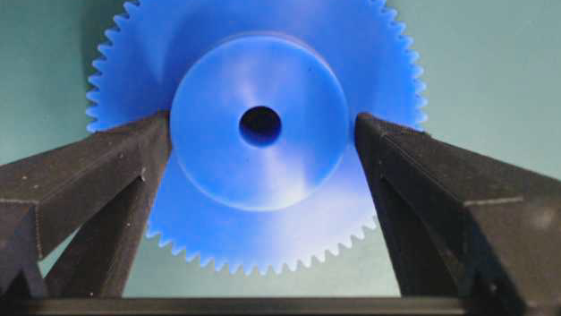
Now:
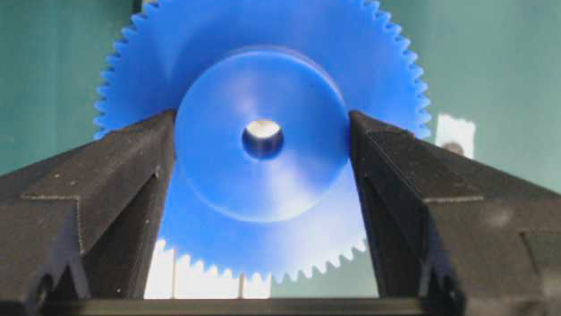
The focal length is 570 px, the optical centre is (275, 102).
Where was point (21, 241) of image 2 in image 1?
out of view
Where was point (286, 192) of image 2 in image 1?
moved
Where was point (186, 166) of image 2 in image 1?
moved
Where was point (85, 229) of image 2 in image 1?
on the gripper
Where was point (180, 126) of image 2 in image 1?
moved
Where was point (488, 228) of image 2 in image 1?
on the gripper
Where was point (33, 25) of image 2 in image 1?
out of view
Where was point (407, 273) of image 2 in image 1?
on the gripper
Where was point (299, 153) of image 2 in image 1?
moved
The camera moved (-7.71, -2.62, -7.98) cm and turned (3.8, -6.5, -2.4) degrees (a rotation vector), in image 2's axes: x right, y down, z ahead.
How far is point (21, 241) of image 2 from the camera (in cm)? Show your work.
Match in image 1: out of view, so can't triangulate
Estimated depth ≈ 8.0 cm
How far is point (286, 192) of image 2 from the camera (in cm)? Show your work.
Match in image 1: it moved, so can't triangulate
Estimated depth ≈ 16.2 cm
